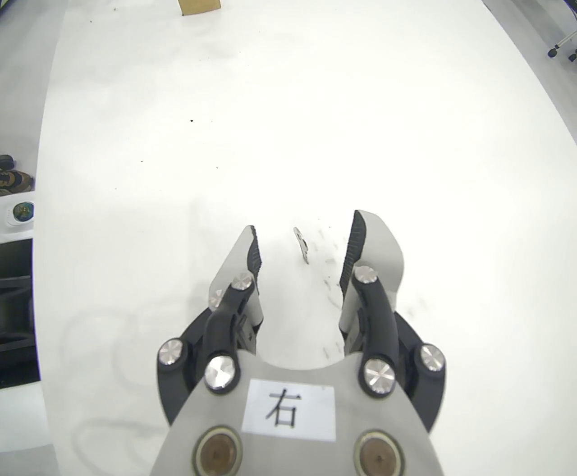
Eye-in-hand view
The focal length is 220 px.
Which one is deeper in the image, pixel 420,239 or pixel 432,104?
[1] pixel 432,104
[2] pixel 420,239
[1]

Which one is deeper in the image, pixel 134,40 or pixel 167,254?
[1] pixel 167,254
[2] pixel 134,40
[2]

In three-dimensional space, how far apart are pixel 281,194 and pixel 420,239?
[1] 86 millimetres
[2] 61 millimetres
[3] 122 millimetres
[3]

